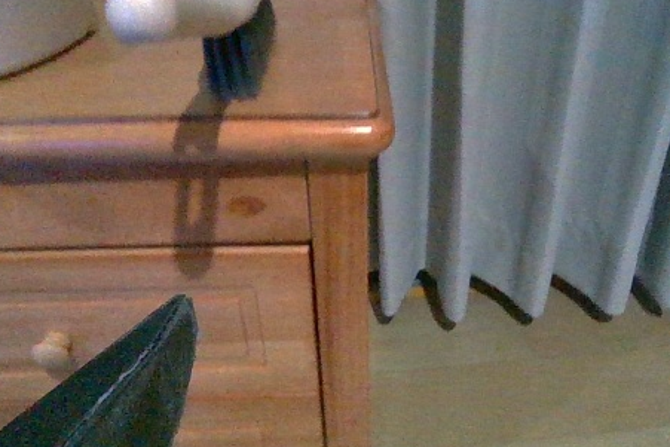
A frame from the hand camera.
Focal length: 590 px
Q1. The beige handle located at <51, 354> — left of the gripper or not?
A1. Yes.

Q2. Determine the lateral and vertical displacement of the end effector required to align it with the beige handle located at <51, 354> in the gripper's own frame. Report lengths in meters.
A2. left: 0.245, then down: 0.242

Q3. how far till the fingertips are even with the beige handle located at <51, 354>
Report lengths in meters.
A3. 0.225

